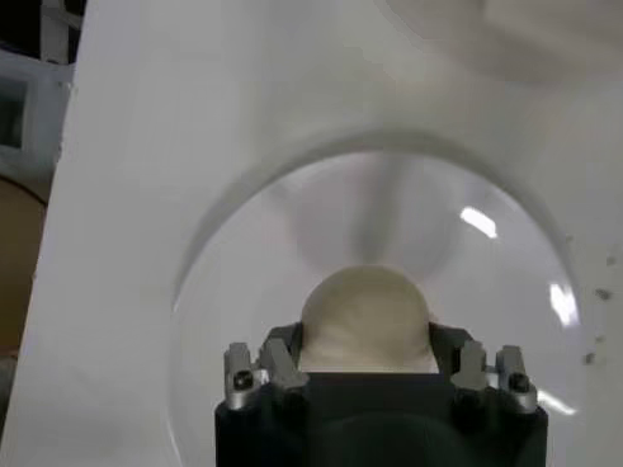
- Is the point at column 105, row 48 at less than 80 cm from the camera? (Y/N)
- Y
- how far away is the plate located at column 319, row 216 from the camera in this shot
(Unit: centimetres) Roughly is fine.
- 30 cm
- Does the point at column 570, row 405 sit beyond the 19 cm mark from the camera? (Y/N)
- Y
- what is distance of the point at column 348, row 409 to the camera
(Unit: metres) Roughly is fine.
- 0.14 m
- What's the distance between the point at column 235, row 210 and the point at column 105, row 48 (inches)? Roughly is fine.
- 6 in
